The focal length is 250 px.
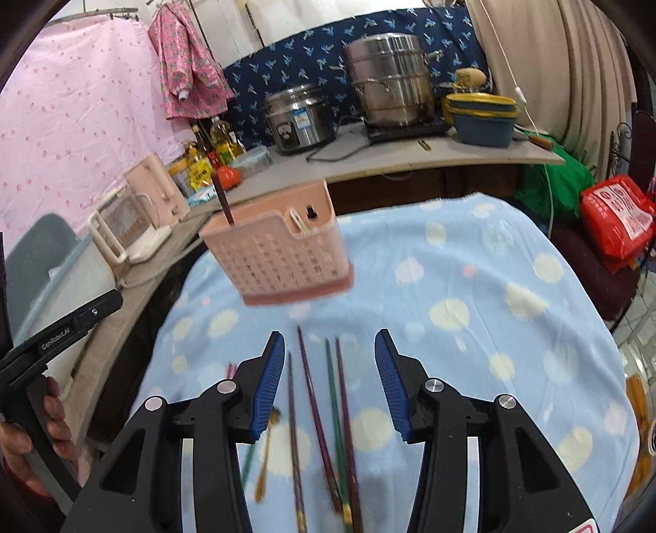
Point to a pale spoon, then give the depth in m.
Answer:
(296, 221), 0.345 m

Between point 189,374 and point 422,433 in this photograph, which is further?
point 189,374

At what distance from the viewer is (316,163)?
742 millimetres

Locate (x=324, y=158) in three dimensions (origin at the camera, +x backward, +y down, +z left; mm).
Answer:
(-759, -376, 16)

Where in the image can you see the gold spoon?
(267, 447)

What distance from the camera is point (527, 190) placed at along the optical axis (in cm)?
63.1

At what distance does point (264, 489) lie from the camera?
188 millimetres

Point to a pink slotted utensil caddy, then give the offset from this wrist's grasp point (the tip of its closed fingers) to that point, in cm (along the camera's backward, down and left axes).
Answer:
(282, 254), offset (-19.8, -6.4, 6.3)

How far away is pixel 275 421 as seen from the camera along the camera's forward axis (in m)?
0.250

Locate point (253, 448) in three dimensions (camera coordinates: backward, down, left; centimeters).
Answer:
(-22.9, 19.5, 8.6)

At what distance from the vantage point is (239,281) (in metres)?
0.378

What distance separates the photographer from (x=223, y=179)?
79.1cm

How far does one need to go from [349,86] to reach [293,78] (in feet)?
0.834

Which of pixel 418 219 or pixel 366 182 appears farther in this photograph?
pixel 366 182

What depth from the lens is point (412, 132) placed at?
26.89 inches

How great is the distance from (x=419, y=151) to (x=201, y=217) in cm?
64.5

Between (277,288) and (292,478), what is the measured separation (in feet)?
0.847

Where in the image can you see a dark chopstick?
[223, 201]

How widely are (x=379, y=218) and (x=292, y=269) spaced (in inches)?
7.02

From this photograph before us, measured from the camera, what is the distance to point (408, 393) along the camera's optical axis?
0.074 meters

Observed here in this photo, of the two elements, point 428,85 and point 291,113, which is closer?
point 428,85
